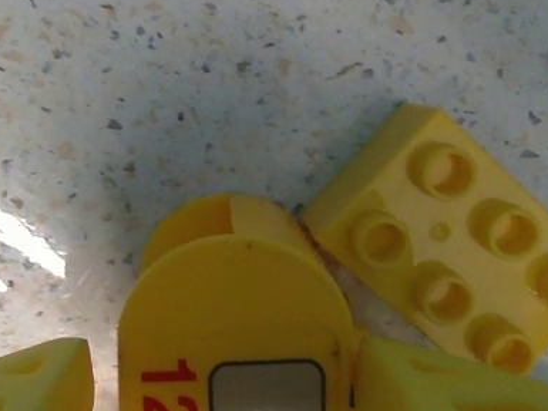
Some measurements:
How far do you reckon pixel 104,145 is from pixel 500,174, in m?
That's roughly 0.08 m.

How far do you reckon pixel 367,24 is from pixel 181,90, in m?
That's roughly 0.04 m.

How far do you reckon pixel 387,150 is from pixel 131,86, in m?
That's roughly 0.05 m.

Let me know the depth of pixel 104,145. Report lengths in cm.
Roughly 11 cm from the viewpoint.

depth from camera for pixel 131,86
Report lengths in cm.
I'd say 11 cm.

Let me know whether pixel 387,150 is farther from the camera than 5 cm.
Yes.

